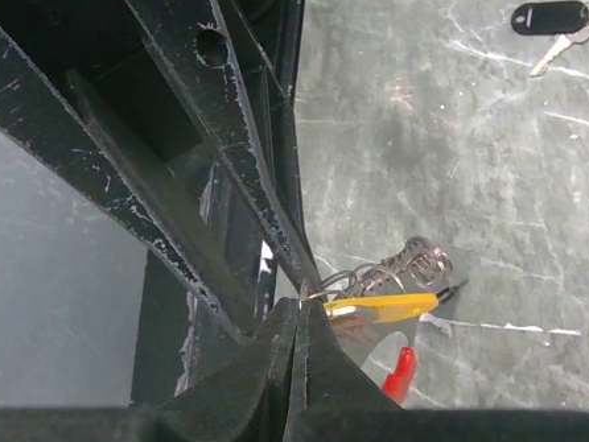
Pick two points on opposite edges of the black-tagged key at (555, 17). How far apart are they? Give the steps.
Real size ≈ 4.8 cm
Opposite edges: (511, 21), (587, 15)
Size in the image = sqrt((587 - 511)^2 + (21 - 15)^2) = 76 px
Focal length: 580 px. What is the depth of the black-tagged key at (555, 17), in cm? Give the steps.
Depth = focal length * real size / size in the image = 580 * 4.8 / 76 = 36.6 cm
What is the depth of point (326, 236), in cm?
42.6
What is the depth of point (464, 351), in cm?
37.5
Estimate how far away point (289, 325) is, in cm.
11.9
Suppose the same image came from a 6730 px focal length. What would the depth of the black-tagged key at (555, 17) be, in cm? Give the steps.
Depth = focal length * real size / size in the image = 6730 * 4.8 / 76 = 425.1 cm
